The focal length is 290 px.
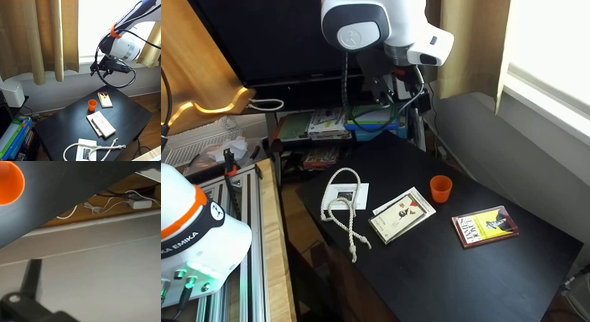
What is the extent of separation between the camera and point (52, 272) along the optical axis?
0.933 meters

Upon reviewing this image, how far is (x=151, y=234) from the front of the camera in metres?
1.140

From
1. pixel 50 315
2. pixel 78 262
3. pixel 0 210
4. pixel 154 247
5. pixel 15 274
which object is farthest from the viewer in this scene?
pixel 154 247

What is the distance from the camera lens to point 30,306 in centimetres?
10.8

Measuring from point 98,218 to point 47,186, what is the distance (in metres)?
0.624

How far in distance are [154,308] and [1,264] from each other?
500 mm

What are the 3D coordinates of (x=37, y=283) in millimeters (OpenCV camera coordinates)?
(-19, 19, 128)

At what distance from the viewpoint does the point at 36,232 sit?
1.092 metres

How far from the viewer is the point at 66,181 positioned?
589mm

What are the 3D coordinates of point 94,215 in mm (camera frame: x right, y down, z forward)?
(54, -104, 1163)

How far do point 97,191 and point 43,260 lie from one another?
1.383 ft

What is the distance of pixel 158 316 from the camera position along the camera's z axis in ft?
2.756

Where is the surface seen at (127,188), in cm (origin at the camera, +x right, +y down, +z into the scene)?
(16.2, -18.5, 101.8)

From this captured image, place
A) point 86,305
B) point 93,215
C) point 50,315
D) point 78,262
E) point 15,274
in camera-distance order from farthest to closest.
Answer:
point 93,215
point 78,262
point 15,274
point 86,305
point 50,315

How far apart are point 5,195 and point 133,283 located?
1.861ft

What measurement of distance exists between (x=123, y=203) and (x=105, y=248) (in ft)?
0.569

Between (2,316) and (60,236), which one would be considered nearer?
(2,316)

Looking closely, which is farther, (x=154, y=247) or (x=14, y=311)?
(x=154, y=247)

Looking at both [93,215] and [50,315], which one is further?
[93,215]

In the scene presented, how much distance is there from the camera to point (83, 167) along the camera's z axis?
58.4 centimetres

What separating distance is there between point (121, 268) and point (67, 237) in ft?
0.779

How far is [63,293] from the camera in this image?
871 mm

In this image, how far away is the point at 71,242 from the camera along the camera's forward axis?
1.059m
